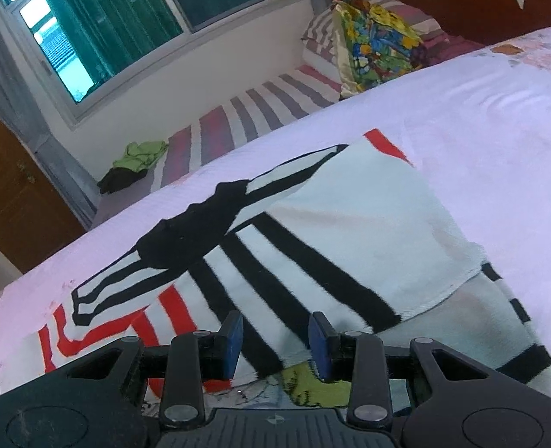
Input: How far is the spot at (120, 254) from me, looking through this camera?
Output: ~41.4 centimetres
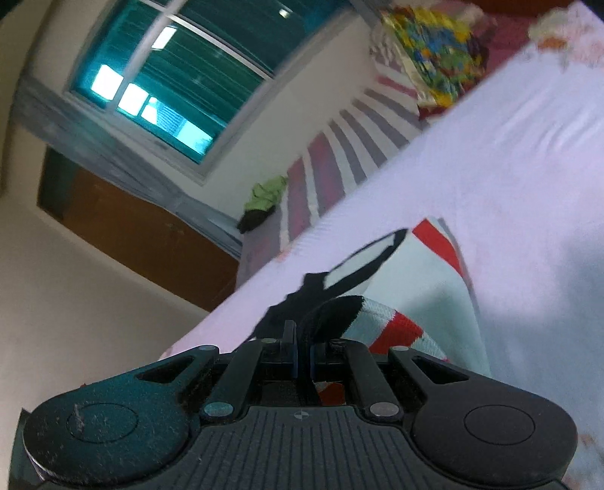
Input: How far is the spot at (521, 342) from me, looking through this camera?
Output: ~16.3 centimetres
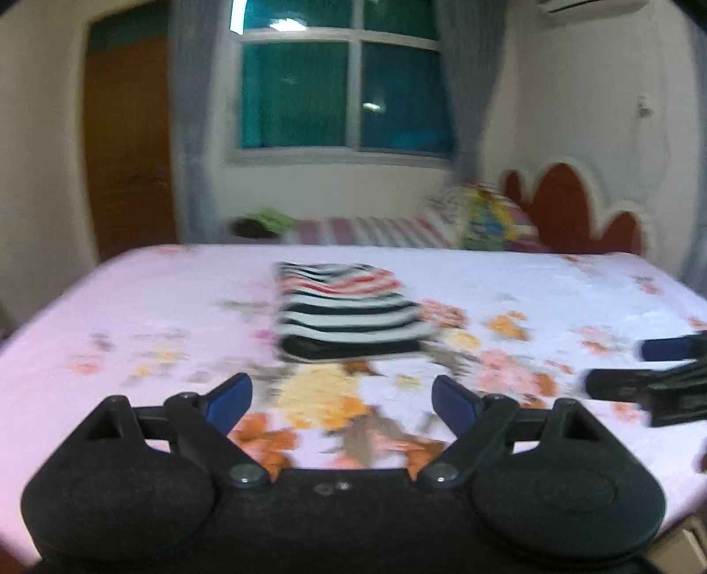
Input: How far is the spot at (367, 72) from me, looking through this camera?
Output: ~189.3 centimetres
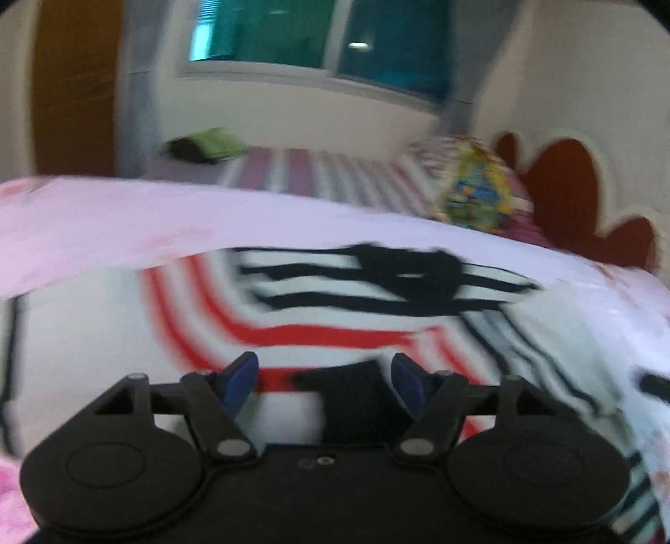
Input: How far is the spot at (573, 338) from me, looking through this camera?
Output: ~27.8 centimetres
